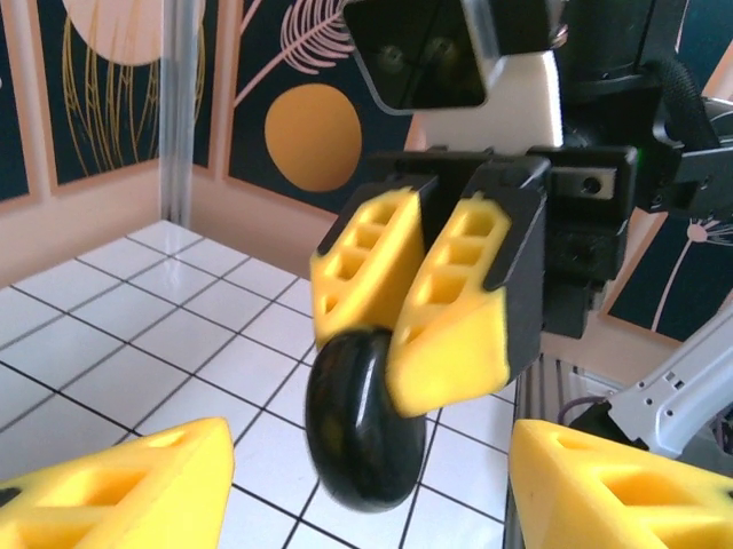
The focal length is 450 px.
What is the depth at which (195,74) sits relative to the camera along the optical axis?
0.773m

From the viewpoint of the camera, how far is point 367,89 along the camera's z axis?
0.701 m

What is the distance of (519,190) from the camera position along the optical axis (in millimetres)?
136

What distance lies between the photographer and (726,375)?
0.380 meters

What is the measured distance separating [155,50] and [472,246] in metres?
0.790

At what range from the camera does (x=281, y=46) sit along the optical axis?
713 millimetres

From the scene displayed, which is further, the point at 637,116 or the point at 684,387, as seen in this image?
the point at 684,387

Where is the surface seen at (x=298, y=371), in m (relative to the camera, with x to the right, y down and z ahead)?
(-0.089, 0.127, 0.610)

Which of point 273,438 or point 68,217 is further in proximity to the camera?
point 68,217

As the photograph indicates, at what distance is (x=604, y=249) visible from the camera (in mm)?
149

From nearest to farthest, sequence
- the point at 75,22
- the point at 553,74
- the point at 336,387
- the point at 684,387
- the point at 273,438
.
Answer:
the point at 336,387 → the point at 553,74 → the point at 684,387 → the point at 273,438 → the point at 75,22

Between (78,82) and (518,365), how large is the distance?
2.360 feet

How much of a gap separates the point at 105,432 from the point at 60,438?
0.131 feet

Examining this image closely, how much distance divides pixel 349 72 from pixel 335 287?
2.119ft

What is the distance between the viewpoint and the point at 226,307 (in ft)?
2.255

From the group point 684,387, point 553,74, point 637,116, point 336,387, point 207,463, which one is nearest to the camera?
point 207,463

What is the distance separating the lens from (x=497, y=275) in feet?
0.385

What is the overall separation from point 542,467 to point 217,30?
2.731 feet

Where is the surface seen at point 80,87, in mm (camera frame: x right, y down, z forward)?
(-396, -265, 626)

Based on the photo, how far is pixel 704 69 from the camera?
0.550 metres

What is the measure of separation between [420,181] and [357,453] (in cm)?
9.6

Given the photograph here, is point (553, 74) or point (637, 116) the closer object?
point (553, 74)

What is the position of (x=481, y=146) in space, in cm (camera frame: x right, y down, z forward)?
(4.6, -5.1, 17.6)
